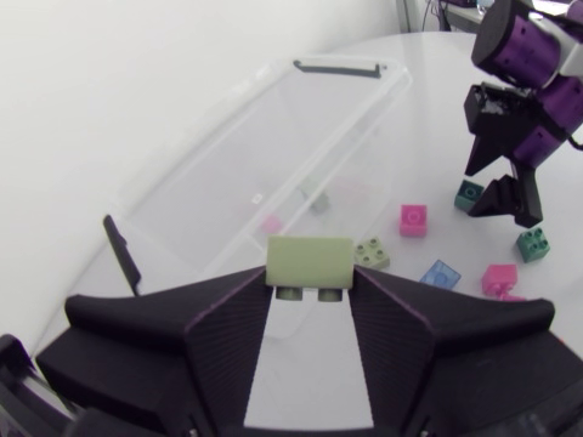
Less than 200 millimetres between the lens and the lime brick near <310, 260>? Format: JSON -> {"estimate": true}
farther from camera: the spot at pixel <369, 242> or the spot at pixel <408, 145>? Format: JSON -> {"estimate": "spot at pixel <408, 145>"}
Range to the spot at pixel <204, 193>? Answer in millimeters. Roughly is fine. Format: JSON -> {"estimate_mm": 309}
